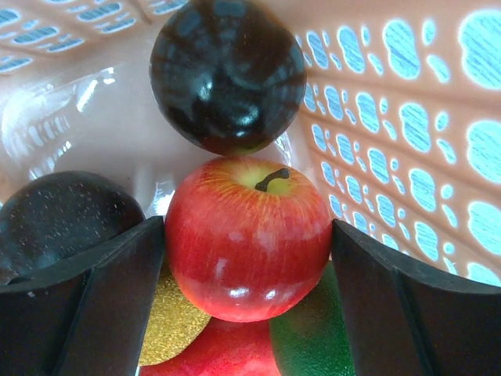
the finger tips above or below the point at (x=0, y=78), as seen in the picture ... below
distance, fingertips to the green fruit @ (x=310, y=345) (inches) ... 2.6
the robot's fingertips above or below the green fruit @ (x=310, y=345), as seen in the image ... above
